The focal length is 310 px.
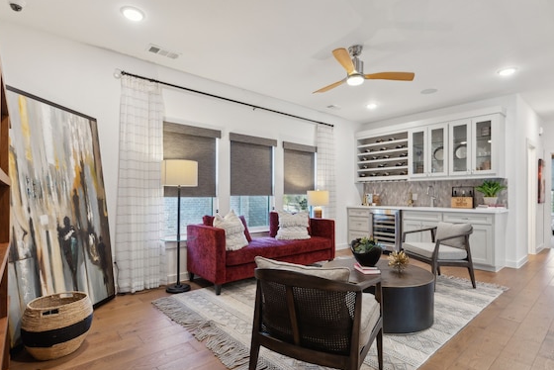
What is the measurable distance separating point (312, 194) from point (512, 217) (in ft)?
10.3

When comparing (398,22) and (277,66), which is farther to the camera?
(277,66)

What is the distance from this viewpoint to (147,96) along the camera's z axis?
3777 mm

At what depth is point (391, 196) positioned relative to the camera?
254 inches

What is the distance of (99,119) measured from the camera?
3.47 meters

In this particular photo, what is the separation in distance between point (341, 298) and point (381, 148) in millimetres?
5331

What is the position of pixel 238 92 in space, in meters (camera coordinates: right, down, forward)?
(-0.58, -1.41, 4.75)

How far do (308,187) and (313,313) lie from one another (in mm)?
4240

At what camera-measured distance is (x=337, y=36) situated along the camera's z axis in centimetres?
310

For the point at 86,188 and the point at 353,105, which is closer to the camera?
the point at 86,188

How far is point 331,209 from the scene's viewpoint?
5.94m

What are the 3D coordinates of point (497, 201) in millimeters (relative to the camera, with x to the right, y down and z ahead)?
(3537, 263, 4966)

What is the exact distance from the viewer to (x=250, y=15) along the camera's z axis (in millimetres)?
2797

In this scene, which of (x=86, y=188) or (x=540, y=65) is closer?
(x=86, y=188)

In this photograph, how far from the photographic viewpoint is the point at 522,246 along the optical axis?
5.01 metres

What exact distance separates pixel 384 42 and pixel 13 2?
3.34 meters

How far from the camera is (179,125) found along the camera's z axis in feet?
13.3

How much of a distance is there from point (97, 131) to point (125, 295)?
6.06ft

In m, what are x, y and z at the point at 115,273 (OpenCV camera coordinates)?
(-1.82, 1.00, 3.47)

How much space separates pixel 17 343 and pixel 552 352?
384 centimetres

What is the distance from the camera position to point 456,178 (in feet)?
16.9

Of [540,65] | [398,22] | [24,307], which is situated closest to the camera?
[24,307]

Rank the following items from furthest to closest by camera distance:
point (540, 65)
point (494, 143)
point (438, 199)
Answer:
point (438, 199) > point (494, 143) > point (540, 65)
